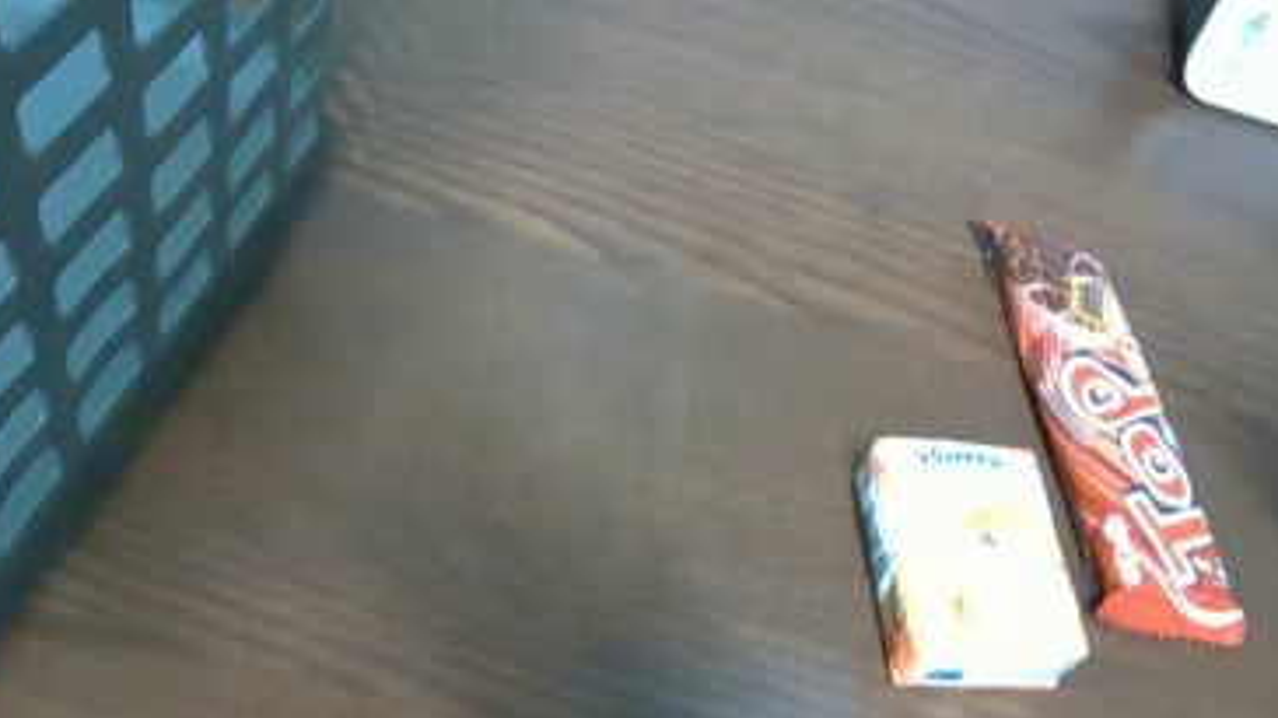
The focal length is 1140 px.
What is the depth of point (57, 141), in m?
0.211
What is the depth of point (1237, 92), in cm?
51.1
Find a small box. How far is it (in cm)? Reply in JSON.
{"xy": [957, 516], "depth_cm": 34.0}
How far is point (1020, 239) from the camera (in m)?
0.442
